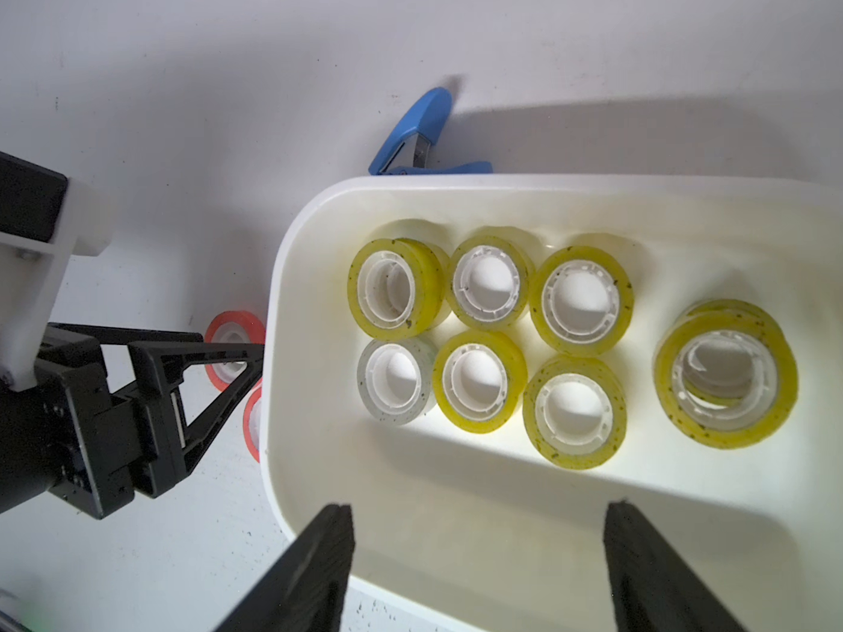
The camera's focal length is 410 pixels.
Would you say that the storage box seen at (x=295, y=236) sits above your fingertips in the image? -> yes
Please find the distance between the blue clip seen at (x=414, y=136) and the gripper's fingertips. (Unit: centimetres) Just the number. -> 18.4
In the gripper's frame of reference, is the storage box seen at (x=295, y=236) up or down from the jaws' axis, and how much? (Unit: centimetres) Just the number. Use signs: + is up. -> 2.5
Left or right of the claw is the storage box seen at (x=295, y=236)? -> left
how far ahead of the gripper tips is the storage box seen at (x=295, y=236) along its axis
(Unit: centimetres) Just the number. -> 11.9
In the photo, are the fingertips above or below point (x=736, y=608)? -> above
